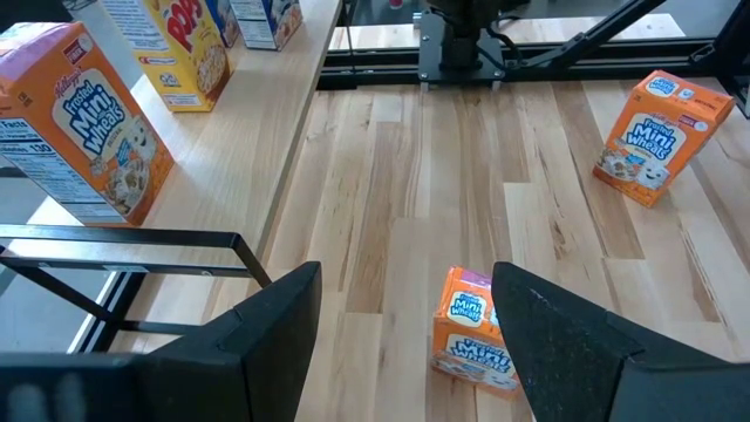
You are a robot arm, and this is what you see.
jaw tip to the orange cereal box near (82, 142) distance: 0.23 metres.
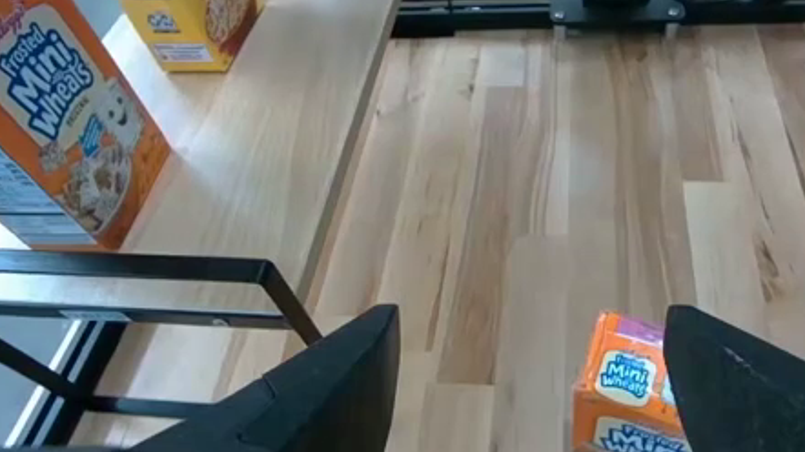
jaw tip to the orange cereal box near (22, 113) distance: 0.23 metres.
